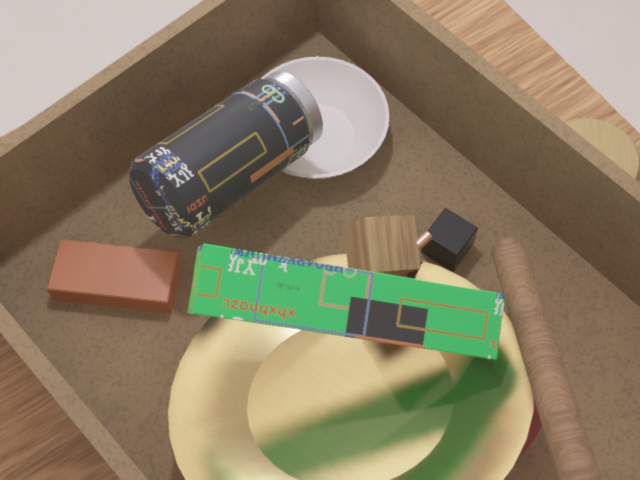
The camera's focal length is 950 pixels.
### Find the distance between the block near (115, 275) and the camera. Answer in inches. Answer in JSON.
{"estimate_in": 29.8}

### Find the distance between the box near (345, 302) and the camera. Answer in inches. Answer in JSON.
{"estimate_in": 24.1}

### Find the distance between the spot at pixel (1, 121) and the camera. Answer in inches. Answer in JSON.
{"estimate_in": 76.3}

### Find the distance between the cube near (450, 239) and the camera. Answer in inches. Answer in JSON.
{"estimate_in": 29.8}

